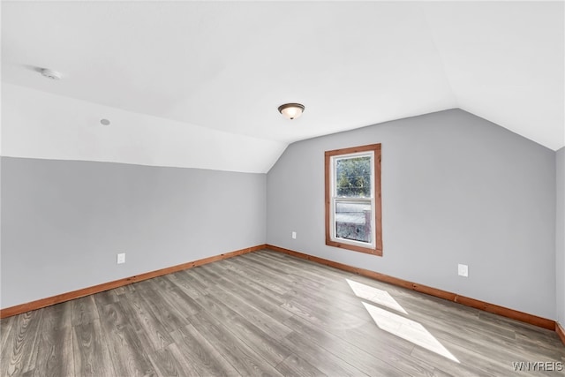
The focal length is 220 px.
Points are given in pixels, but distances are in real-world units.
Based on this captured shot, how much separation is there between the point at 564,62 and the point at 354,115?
1.79 metres

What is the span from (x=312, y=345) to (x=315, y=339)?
0.08 m

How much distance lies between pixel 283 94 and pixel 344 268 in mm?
2734

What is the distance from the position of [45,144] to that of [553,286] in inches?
205

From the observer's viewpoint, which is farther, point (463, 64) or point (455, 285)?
point (455, 285)

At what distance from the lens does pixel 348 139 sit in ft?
11.3

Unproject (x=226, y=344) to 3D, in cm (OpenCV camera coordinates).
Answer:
(-46, 129, 180)

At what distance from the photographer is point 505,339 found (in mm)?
1840

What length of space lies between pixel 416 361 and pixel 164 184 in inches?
141

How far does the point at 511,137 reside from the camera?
7.12 feet

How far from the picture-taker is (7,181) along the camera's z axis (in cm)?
225

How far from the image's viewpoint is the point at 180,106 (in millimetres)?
2453

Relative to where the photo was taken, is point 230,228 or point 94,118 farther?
point 230,228

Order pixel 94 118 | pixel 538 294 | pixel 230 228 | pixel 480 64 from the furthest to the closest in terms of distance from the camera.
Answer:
pixel 230 228, pixel 94 118, pixel 538 294, pixel 480 64

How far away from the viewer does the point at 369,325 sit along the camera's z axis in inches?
80.6

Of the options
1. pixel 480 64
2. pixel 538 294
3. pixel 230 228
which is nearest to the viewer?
pixel 480 64

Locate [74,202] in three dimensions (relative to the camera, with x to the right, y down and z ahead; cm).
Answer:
(-247, 17, 260)

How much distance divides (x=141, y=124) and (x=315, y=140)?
2.63 m

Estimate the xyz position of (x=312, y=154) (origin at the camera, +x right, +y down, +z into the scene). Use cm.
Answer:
(53, -61, 395)

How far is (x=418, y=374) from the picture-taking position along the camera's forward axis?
149 cm

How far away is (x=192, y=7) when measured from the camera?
1139 millimetres

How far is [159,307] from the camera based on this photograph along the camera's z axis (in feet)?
7.77
